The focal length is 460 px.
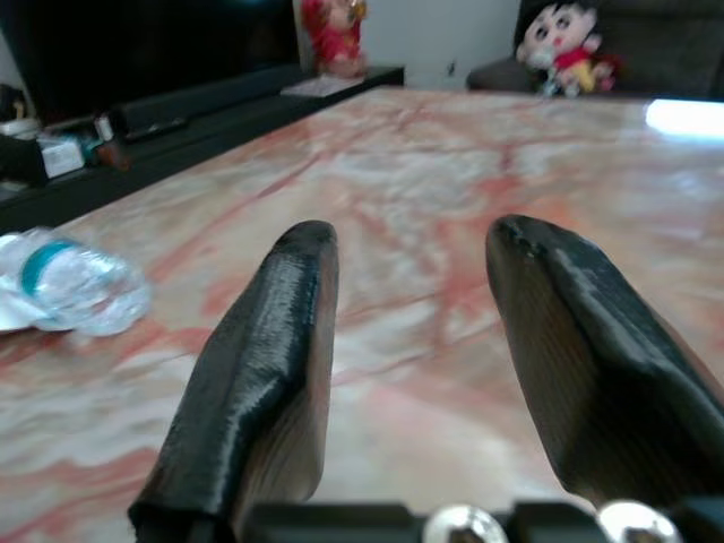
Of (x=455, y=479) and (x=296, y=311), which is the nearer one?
(x=296, y=311)

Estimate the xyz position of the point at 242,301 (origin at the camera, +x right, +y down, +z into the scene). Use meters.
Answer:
(-0.017, 0.005, 0.066)

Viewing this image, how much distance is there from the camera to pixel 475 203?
42.9 cm

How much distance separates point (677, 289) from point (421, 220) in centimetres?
19.7

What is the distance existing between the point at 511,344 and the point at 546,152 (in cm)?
50.4

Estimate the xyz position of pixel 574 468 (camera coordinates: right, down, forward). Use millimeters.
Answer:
(32, 31, 68)

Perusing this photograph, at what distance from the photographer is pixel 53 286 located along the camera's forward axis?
0.284 meters

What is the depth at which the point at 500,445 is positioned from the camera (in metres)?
0.215

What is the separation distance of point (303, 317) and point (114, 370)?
25.7 centimetres

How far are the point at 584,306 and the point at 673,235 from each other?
37.4cm

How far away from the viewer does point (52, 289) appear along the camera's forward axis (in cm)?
28.4

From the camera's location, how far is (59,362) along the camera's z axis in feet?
0.920

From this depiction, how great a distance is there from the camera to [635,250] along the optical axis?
34.8 centimetres

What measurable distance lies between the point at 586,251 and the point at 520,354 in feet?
0.073

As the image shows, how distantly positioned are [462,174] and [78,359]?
0.383 m

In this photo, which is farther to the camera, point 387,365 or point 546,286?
point 387,365

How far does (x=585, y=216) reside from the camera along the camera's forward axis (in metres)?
0.396

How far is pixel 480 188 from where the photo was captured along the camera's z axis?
457 mm

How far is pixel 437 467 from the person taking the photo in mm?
208

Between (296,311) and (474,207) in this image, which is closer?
(296,311)

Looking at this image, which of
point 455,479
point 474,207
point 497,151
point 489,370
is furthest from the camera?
point 497,151

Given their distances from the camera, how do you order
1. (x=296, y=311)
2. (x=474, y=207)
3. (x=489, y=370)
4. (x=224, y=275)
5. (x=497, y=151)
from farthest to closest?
(x=497, y=151) > (x=474, y=207) > (x=224, y=275) > (x=489, y=370) > (x=296, y=311)

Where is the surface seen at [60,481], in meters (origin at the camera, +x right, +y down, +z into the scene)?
(-0.139, 0.101, 0.213)
